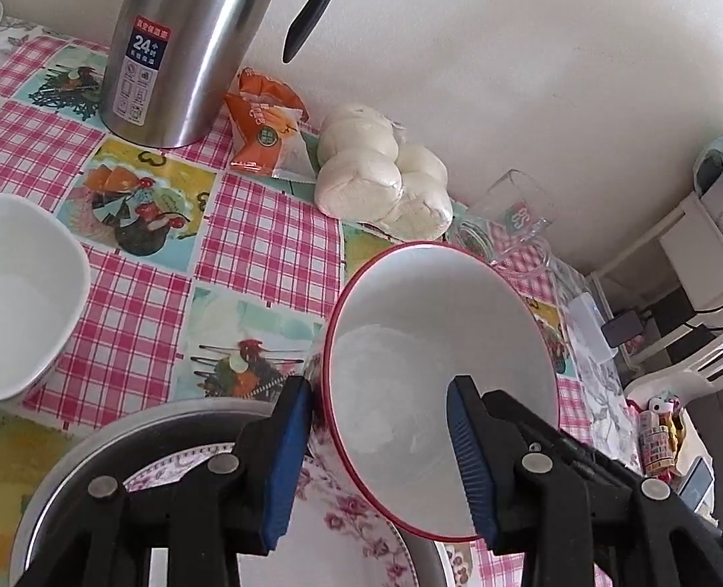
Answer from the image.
- camera range to the floral plate at (333, 578): 0.195 metres.
- distant one of the point at (584, 407), the point at (495, 341): The point at (584, 407).
- nearest to cam (the metal basin at (67, 464)|the point at (322, 232)): The metal basin at (67, 464).
- the point at (117, 250) vs the point at (477, 42) farther: The point at (477, 42).
- Euclidean distance the metal basin at (67, 464) to the floral plate at (333, 578): 0.156 metres.
